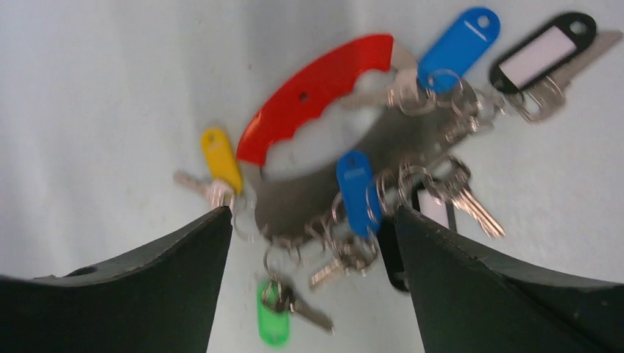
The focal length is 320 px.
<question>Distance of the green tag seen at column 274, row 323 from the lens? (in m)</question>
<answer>About 0.217 m.</answer>
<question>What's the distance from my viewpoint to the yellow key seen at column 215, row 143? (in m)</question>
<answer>About 0.212 m.</answer>
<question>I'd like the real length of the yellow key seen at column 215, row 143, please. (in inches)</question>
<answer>About 1.6 in.</answer>
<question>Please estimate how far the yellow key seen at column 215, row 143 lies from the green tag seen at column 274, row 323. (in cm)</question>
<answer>About 12.9 cm.</answer>
